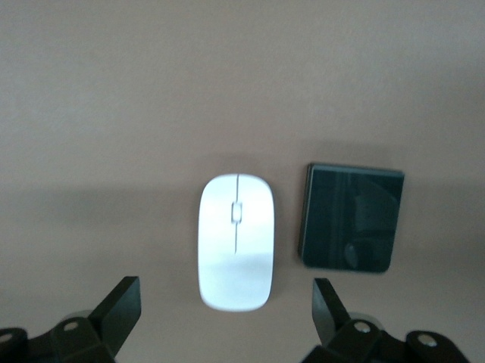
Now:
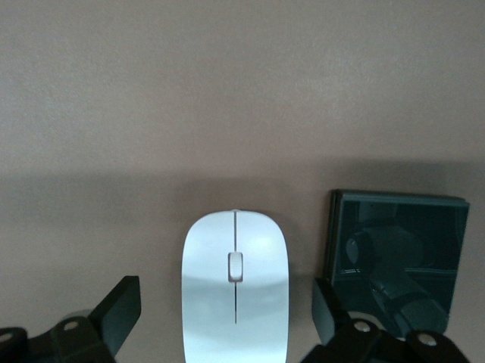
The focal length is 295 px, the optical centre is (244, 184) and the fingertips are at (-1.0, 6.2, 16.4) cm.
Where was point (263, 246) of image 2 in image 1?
[257, 199]
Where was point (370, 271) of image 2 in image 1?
[332, 225]
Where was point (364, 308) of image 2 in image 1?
[327, 250]
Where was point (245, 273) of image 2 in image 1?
[243, 217]
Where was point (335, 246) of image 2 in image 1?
[307, 205]
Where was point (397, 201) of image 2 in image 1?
[353, 171]
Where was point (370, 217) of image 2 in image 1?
[333, 183]
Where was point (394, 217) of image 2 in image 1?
[349, 184]
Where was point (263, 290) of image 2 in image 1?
[256, 230]
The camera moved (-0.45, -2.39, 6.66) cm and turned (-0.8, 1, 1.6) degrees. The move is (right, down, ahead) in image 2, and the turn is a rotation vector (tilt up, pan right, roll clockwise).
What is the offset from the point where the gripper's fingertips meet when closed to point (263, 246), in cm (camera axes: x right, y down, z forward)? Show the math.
Same point in image 1: (257, 199)
Lens distortion: small
Corrected for the turn = (257, 199) rotated by (0.8, -1, -1.6) degrees = (252, 195)
Parallax in y = 195 − 246 = -51 px
Pixels from centre = 195 − 184 = 11 px
Depth = (focal length × move down − pixels from centre × move ahead) ÷ parallax = (295 × (-2.39) − 11 × 6.66) ÷ (-51) = (-705.05 − 73.26) ÷ (-51) = -778.31 ÷ (-51) = 15.3 cm
Right of the camera = (x − centre x) × depth ÷ focal length = (263 − 244) × 15.3 ÷ 295 = 1.0 cm
Down from the camera = (y − centre y) × depth ÷ focal length = (246 − 184) × 15.3 ÷ 295 = 3.2 cm
Offset = (right, down, depth) − fingertips = (1.0, 3.2, 15.3) − (-1.0, 6.2, 16.4) = (2.0, -3.0, -1.1) cm
Would closing now pinch that exact spot? no
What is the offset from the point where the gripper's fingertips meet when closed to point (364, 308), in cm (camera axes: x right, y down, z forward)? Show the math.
Same point in image 1: (327, 250)
Lens distortion: small
Corrected for the turn = (327, 250) rotated by (0.8, -1, -1.6) degrees = (323, 243)
Parallax in y = 243 − 308 = -65 px
Pixels from centre = 243 − 184 = 59 px
Depth = (focal length × move down − pixels from centre × move ahead) ÷ parallax = (295 × (-2.39) − 59 × 6.66) ÷ (-65) = (-705.05 − 392.94) ÷ (-65) = -1097.99 ÷ (-65) = 16.9 cm
Right of the camera = (x − centre x) × depth ÷ focal length = (364 − 244) × 16.9 ÷ 295 = 6.9 cm
Down from the camera = (y − centre y) × depth ÷ focal length = (308 − 184) × 16.9 ÷ 295 = 7.1 cm
Offset = (right, down, depth) − fingertips = (6.9, 7.1, 16.9) − (-1.0, 6.2, 16.4) = (7.9, 0.9, 0.5) cm
Would closing now pinch that exact spot? no
